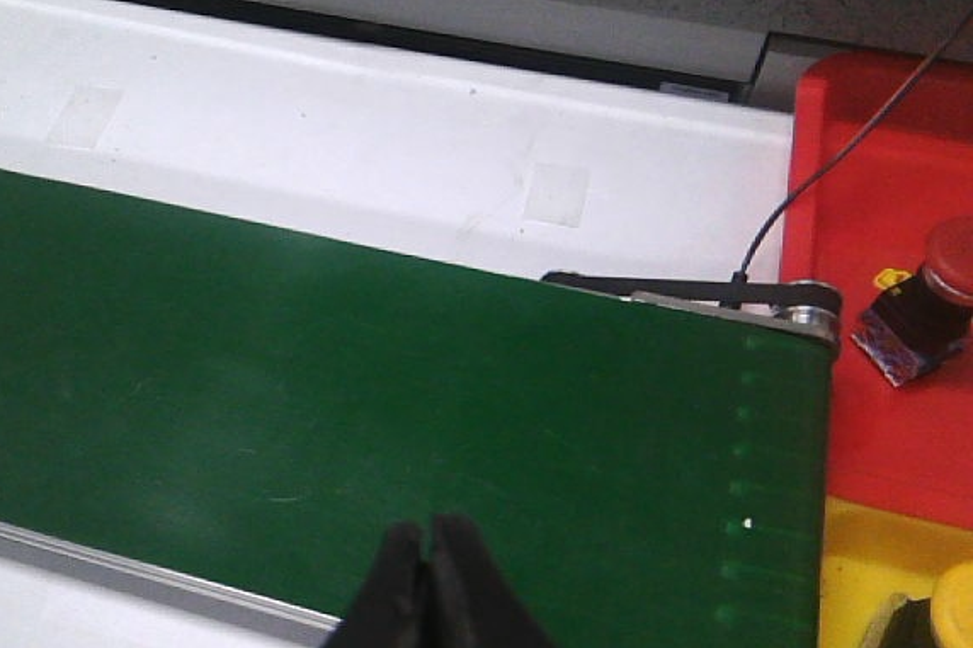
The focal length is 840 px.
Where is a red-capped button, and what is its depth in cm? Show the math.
Location: (948, 259)
Opposite edges: (949, 220), (949, 300)
Apparent span = 300 - 220 = 80 px
True span ~ 3.2 cm
Depth = focal length * true span / apparent span = 840 * 3.2 / 80 = 33.6 cm
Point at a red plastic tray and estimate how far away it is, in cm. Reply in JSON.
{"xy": [899, 441], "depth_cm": 36.9}
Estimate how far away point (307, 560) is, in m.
0.285
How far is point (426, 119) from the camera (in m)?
0.481
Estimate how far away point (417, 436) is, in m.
0.305
